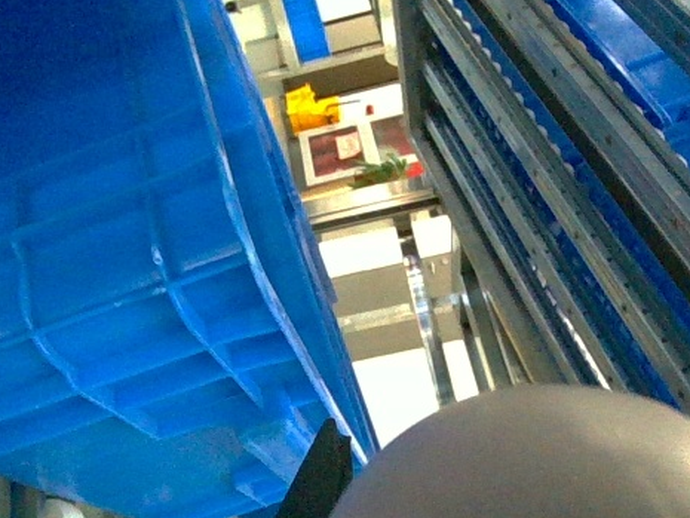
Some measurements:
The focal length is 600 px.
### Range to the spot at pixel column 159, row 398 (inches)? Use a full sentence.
In camera coordinates, the spot at pixel column 159, row 398 has a depth of 9.0 in.

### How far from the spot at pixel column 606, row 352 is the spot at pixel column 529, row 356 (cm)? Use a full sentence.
The 3D distance between the spot at pixel column 529, row 356 and the spot at pixel column 606, row 352 comes to 17.8 cm.

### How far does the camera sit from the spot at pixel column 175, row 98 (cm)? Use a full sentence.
From the lens, the spot at pixel column 175, row 98 is about 22.7 cm away.

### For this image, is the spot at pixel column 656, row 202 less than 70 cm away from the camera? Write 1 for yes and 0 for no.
1

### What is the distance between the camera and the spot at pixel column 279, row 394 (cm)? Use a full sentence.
The camera sees the spot at pixel column 279, row 394 at a depth of 25.2 cm.

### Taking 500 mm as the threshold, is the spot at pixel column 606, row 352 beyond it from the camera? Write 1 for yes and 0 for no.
1

